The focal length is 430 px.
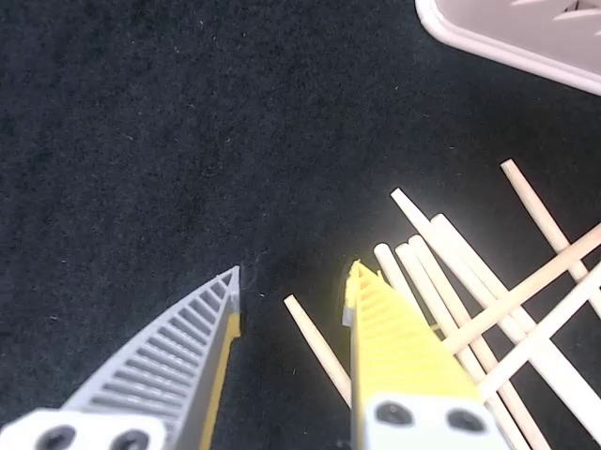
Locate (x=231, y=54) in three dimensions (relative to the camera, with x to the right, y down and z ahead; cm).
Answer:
(-2.1, -6.0, 15.6)

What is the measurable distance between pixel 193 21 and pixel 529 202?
0.461 feet

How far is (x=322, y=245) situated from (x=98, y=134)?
0.286 feet

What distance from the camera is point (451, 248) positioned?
0.498ft

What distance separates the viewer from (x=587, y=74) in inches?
6.27

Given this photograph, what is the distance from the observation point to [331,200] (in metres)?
0.15

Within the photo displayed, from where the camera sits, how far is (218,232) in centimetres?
14.9

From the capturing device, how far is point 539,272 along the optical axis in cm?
15.2

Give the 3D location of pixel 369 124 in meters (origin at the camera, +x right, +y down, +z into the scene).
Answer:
(0.030, -0.035, 0.158)

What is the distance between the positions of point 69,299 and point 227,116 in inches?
3.24

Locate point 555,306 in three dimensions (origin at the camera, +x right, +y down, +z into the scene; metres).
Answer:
(0.097, 0.032, 0.156)

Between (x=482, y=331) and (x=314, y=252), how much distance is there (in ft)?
0.21

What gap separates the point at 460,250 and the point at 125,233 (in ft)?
0.39

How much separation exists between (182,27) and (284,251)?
0.09 m

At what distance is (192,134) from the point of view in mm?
152

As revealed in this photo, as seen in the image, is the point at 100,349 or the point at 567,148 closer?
the point at 100,349

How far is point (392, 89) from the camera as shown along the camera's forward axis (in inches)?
6.30

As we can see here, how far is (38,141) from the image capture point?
0.15 meters

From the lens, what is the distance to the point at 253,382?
145 mm
